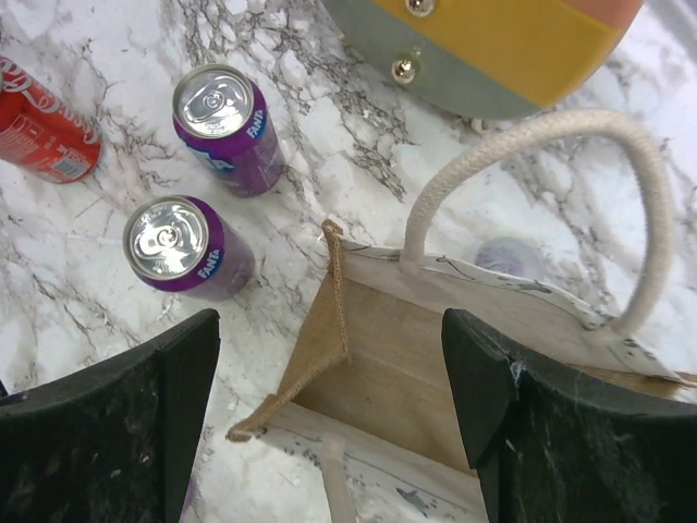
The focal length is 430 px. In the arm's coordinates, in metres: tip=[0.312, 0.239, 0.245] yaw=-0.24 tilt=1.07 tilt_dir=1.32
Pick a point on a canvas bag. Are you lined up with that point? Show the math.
Canvas bag: at (366, 367)
Spot straight below the gripper: (331, 327)
Gap right in the picture ≈ 0.029 m
Gap up in the picture ≈ -0.029 m
Picture right, in the arm's axes = (cos(yaw), sin(yaw)) = (cos(-0.24), sin(-0.24)) = (0.971, -0.238)
Picture up, in the arm's axes = (-sin(yaw), cos(yaw)) = (0.238, 0.971)
Move = gap right × picture right + gap up × picture up = 0.029 × (0.971, -0.238) + (-0.029) × (0.238, 0.971) = (0.021, -0.035) m
Target = tip + move = (0.312, 0.239) + (0.021, -0.035) = (0.333, 0.204) m
Distance to move = √(0.021² + (-0.035)²) = 0.041 m
Lined up (within 0.02 m)? 0.041 ≥ 0.02, so no
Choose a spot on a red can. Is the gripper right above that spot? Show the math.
Red can: at (47, 138)
Spot straight below the gripper: (331, 327)
Gap right in the picture ≈ -0.218 m
Gap up in the picture ≈ 0.145 m
Picture right, in the arm's axes = (cos(yaw), sin(yaw)) = (cos(-0.24), sin(-0.24)) = (0.971, -0.238)
Picture up, in the arm's axes = (-sin(yaw), cos(yaw)) = (0.238, 0.971)
Move = gap right × picture right + gap up × picture up = -0.218 × (0.971, -0.238) + 0.145 × (0.238, 0.971) = (-0.177, 0.193) m
Target = tip + move = (0.312, 0.239) + (-0.177, 0.193) = (0.135, 0.432) m
Distance to move = √((-0.177)² + 0.193²) = 0.262 m
Lined up (within 0.02 m)? 0.262 ≥ 0.02, so no
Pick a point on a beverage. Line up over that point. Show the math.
Beverage: at (223, 124)
Spot straight below the gripper: (331, 327)
Gap right in the picture ≈ -0.072 m
Gap up in the picture ≈ 0.133 m
Picture right, in the arm's axes = (cos(yaw), sin(yaw)) = (cos(-0.24), sin(-0.24)) = (0.971, -0.238)
Picture up, in the arm's axes = (-sin(yaw), cos(yaw)) = (0.238, 0.971)
Move = gap right × picture right + gap up × picture up = -0.072 × (0.971, -0.238) + 0.133 × (0.238, 0.971) = (-0.038, 0.146) m
Target = tip + move = (0.312, 0.239) + (-0.038, 0.146) = (0.274, 0.385) m
Distance to move = √((-0.038)² + 0.146²) = 0.151 m
Already lined up (within 0.02 m)? 0.151 ≥ 0.02, so no
